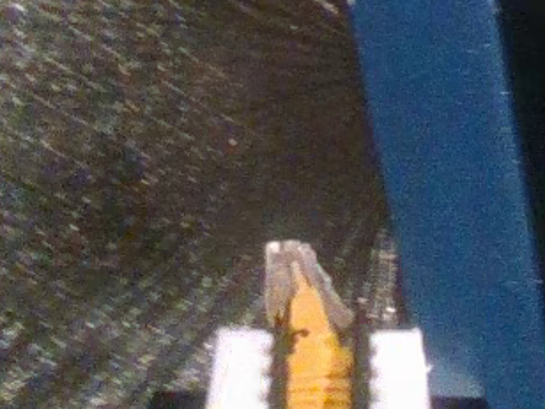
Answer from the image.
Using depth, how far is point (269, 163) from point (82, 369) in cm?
6.6

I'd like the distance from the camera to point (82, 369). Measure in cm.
25.1

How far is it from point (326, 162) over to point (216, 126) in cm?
3.2

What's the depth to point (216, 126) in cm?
26.2

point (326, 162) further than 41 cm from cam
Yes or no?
no

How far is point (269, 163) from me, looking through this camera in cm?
26.9

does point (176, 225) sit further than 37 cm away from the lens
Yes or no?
no

